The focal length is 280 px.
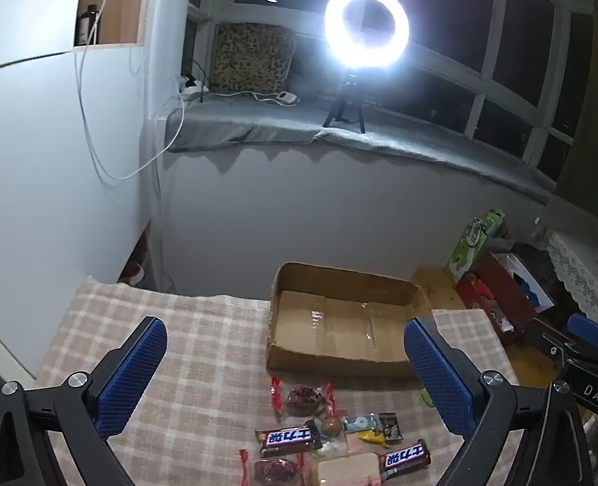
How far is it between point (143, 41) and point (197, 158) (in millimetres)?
363

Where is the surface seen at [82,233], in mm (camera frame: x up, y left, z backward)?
(14, 395, -412)

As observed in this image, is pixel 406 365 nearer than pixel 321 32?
Yes

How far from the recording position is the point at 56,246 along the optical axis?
1.071 ft

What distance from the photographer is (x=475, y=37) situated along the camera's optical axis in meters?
1.124

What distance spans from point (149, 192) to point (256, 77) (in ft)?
2.621

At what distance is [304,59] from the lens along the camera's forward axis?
1.153 metres

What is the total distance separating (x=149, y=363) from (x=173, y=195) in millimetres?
777

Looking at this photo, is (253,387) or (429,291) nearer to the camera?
(253,387)

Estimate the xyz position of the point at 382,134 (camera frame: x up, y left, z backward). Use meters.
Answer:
(0.354, -0.277, -0.855)

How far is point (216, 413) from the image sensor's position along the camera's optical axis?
0.304m

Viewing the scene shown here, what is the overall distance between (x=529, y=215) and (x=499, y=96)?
0.950m

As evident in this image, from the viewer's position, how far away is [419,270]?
1049mm

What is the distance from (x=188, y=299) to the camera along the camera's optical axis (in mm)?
439

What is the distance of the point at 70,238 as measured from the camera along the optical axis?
0.370 metres

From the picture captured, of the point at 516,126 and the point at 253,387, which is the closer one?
the point at 253,387

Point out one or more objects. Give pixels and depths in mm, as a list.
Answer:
- empty cardboard box (337, 327): 452 mm
- tripod (365, 27): 651 mm
- checked tablecloth (180, 345): 372 mm
- small brown ball (332, 426): 305 mm

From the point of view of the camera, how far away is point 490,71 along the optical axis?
1.234m
